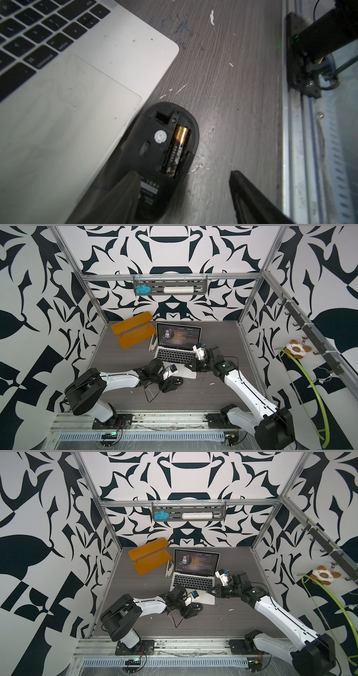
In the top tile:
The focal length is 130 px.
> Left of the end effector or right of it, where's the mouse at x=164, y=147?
Left.
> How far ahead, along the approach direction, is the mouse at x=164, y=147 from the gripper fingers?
1.8 centimetres.
